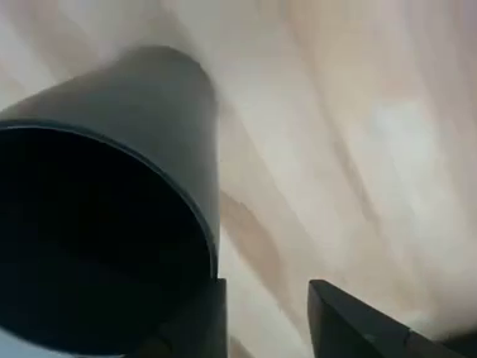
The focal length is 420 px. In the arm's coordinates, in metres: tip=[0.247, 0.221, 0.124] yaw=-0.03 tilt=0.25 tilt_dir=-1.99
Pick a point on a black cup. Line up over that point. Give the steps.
Black cup: pixel (76, 209)
Going straight down, the gripper lands at: (284, 132)
Error right in the picture ≈ -0.078 m
Error up in the picture ≈ -0.006 m
Picture right, in the arm's axes = (cos(yaw), sin(yaw)) = (cos(-0.03), sin(-0.03)) = (1.000, -0.030)
Picture up, in the arm's axes = (-sin(yaw), cos(yaw)) = (0.030, 1.000)
Move = error right × picture right + error up × picture up = -0.078 × (1.000, -0.030) + (-0.006) × (0.030, 1.000) = (-0.078, -0.004) m
New position = tip + move = (0.247, 0.221) + (-0.078, -0.004) = (0.169, 0.217) m
Distance to move = √((-0.078)² + (-0.004)²) = 0.078 m
Lined up already (within 0.02 m)? 0.078 ≥ 0.02, so no
